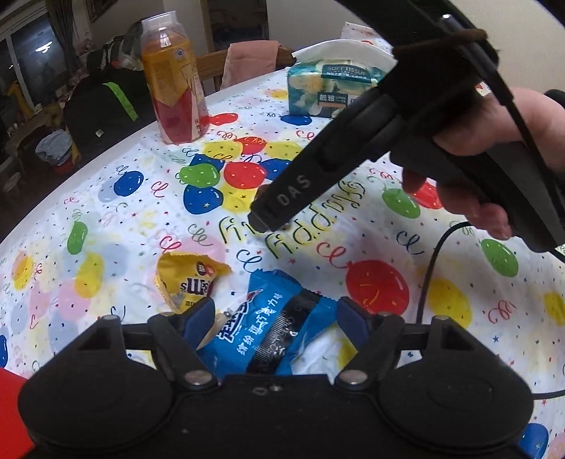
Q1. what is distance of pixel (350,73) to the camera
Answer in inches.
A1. 11.1 inches.

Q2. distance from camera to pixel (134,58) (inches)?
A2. 50.8 inches.

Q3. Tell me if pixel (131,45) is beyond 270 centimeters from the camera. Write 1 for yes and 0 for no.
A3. 0

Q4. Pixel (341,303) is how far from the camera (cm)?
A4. 12.9 centimeters.

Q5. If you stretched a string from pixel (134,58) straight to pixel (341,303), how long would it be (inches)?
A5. 79.2 inches.

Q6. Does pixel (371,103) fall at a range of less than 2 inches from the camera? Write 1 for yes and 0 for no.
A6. 0

